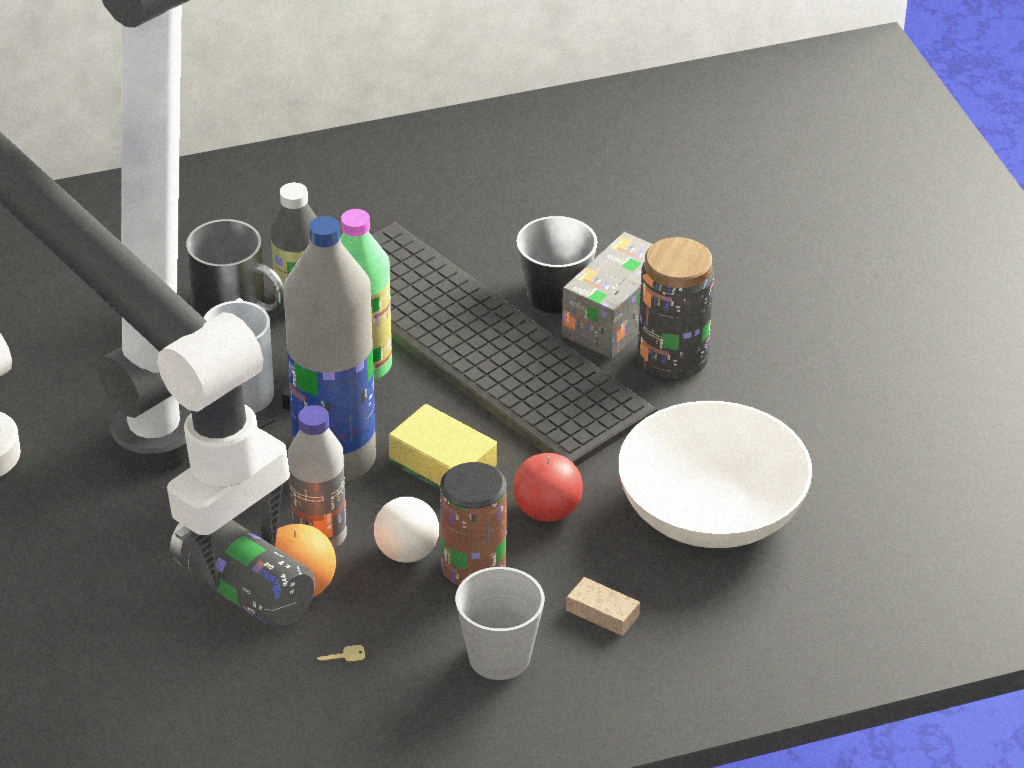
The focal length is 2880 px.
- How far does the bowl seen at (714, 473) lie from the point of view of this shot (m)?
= 3.04
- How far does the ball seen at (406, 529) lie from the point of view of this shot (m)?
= 2.90
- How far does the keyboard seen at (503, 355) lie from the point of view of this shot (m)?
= 3.16
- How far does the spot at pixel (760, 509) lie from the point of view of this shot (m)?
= 3.00
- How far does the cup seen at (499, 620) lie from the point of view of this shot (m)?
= 2.85
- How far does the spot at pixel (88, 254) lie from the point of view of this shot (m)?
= 2.62
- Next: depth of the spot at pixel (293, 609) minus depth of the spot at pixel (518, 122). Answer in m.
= -0.80
